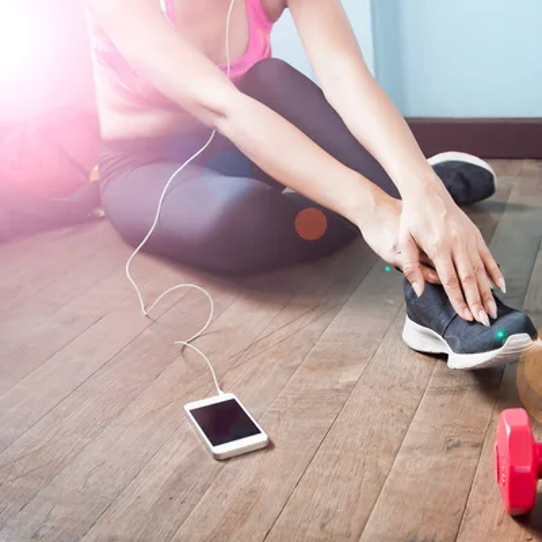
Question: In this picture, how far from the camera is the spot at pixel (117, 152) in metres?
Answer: 2.18 metres

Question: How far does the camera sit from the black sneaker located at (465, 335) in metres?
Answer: 1.67 metres

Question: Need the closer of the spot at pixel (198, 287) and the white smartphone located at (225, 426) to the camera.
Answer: The white smartphone located at (225, 426)

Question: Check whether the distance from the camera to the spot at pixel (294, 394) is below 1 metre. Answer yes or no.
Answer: No

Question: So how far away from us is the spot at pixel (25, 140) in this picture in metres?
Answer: 2.38 metres

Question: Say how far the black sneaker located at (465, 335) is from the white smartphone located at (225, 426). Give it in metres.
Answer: 0.30 metres

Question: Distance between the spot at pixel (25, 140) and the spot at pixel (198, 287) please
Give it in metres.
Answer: 0.55 metres

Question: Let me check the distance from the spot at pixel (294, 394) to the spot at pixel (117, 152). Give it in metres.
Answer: 0.67 metres

